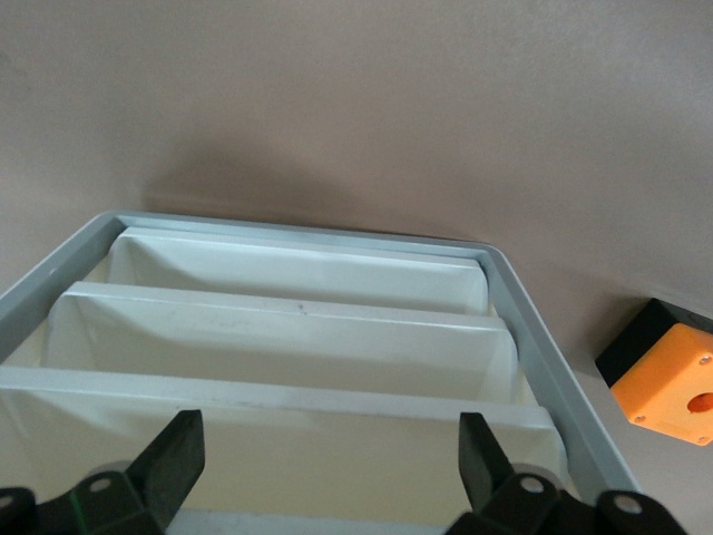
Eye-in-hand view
The top drawer near column 280, row 430 has a depth from the camera of 19.2 centimetres.
The top drawer near column 280, row 430 and pixel column 133, row 369 sit about 12.8 centimetres from each other.
The photo places pixel column 339, row 81 at a depth of 26.1 centimetres.
Of pixel column 443, row 44 and pixel column 32, row 379, the one nearer the lens is pixel column 32, row 379.
Between pixel column 32, row 379 and pixel column 339, row 81, the distance is 21.9 centimetres.
Pixel column 293, row 69 appears at a camera distance of 25.9 centimetres.
Pixel column 472, row 74 lies at roughly 25.6 centimetres from the camera.
The distance from the camera to pixel column 338, row 397 is 19.0 centimetres.
